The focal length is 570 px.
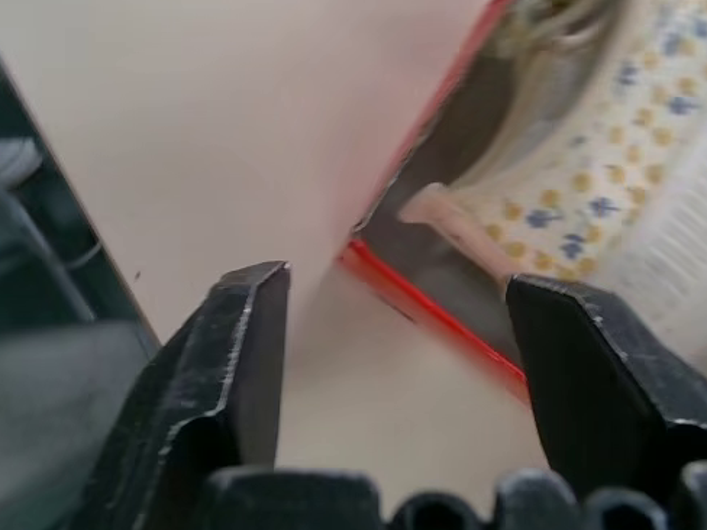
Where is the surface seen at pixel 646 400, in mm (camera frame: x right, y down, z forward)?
(33, 15, 64)

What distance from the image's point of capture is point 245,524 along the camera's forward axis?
5.6 centimetres

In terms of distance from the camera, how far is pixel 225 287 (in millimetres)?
82

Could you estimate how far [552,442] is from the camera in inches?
3.49

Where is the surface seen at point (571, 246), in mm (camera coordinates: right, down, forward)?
(61, -5, 159)

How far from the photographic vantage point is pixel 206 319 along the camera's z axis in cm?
7.5

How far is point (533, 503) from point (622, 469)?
0.054 feet

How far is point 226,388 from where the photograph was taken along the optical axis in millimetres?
64

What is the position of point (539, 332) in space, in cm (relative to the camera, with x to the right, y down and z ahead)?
(3.1, 1.1, 9.4)

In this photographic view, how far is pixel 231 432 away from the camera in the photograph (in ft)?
0.21

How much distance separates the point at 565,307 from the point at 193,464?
5.5 cm

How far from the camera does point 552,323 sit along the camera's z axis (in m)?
0.09

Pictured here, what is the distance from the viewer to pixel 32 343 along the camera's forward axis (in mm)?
298

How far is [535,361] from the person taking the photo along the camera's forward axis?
9.6cm

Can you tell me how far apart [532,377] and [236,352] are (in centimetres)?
5.4
